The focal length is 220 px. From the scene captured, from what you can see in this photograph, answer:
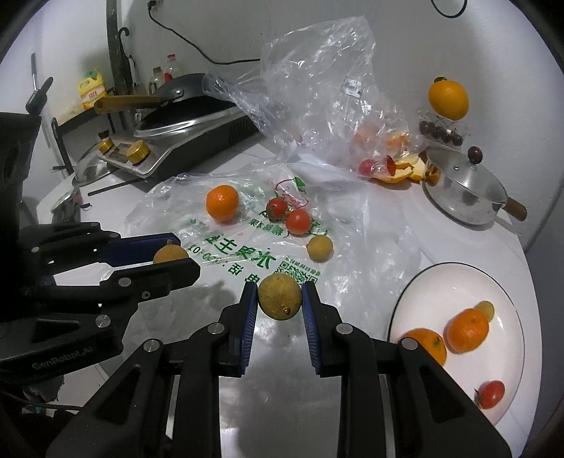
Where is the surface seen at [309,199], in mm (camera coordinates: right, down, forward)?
(37, -37, 256)

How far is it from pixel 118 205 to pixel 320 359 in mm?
407

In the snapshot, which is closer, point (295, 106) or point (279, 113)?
point (295, 106)

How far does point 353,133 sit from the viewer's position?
0.940 feet

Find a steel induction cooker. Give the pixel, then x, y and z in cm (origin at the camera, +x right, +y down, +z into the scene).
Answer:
[183, 141], at (-14.6, -13.6, 29.1)

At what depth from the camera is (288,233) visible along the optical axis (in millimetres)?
251

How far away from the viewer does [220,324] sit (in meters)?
0.080

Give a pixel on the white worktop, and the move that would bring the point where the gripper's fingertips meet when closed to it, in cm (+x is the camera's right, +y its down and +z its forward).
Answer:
(458, 247), offset (24.0, -1.4, 8.9)

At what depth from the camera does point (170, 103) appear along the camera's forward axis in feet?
1.308

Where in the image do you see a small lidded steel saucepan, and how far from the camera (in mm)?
[461, 190], 220 mm

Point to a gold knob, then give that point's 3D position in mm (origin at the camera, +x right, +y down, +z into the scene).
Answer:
(138, 150), at (-211, -120, 263)

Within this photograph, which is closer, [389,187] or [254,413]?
[254,413]

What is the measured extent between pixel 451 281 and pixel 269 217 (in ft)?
0.719

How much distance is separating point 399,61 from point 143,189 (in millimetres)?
648

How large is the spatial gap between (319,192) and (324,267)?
9.4cm

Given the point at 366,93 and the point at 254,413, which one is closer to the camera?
the point at 254,413

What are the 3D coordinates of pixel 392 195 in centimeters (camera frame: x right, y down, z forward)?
(17.7, -5.5, 30.1)

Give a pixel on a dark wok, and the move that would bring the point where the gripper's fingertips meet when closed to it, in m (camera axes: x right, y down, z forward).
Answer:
[183,93], offset (-0.223, -0.355, 0.270)

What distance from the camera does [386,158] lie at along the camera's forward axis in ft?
0.989

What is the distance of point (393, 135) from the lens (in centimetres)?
34.1

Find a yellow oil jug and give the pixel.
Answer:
(92,92)

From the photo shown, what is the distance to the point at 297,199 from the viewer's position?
0.265 metres

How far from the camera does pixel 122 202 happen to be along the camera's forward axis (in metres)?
0.324
